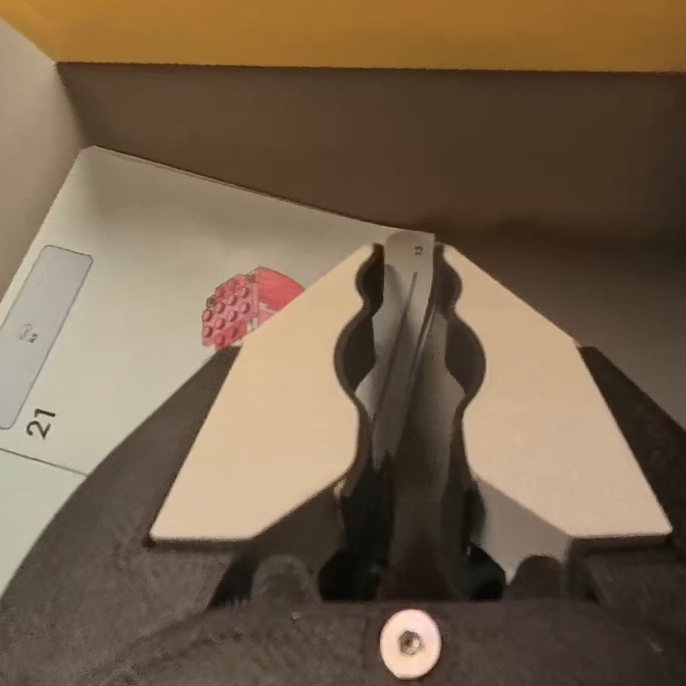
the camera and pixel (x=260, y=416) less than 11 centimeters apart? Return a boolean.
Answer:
True
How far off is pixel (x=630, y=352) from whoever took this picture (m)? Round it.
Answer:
0.14 meters
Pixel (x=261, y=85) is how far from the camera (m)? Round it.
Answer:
0.18 meters
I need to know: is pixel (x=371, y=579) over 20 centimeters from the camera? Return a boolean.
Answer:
False
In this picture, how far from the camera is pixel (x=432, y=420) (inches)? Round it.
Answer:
6 inches
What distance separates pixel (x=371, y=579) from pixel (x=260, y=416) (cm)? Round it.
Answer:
8 centimeters
